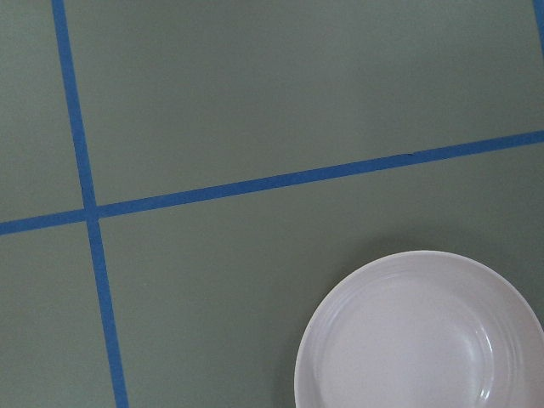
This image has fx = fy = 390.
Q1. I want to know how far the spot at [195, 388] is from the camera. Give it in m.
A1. 0.327 m

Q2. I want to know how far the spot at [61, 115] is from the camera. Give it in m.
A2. 0.329 m

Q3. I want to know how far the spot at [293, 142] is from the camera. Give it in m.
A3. 0.332 m

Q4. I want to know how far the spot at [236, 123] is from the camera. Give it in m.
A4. 0.332 m

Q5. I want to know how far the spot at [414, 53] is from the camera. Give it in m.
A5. 0.336 m

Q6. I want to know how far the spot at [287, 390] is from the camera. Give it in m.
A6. 0.328 m

